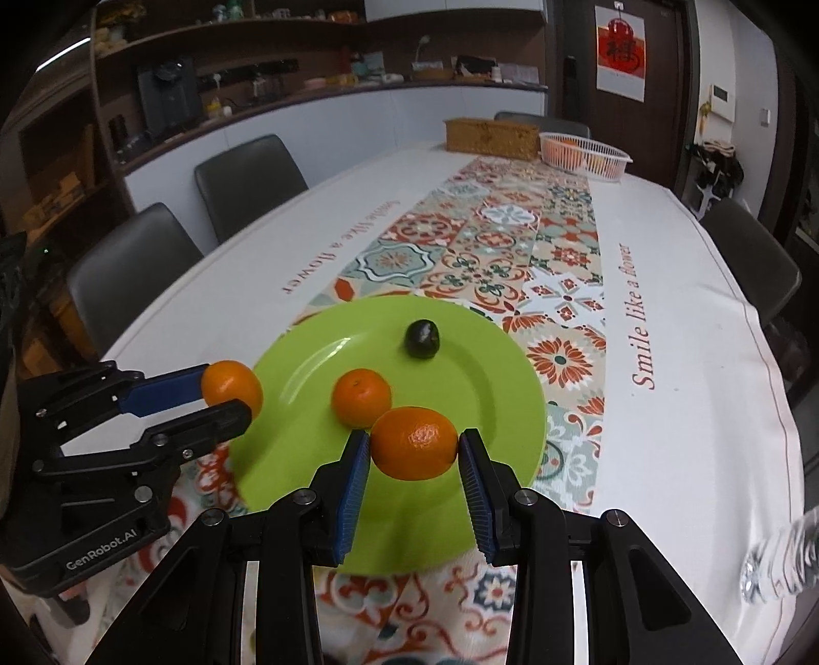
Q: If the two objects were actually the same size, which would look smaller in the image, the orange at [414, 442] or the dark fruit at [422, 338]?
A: The dark fruit.
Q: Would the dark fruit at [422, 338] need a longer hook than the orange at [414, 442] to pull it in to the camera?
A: Yes.
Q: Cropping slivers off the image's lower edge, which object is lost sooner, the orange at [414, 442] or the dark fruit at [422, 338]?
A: The orange.
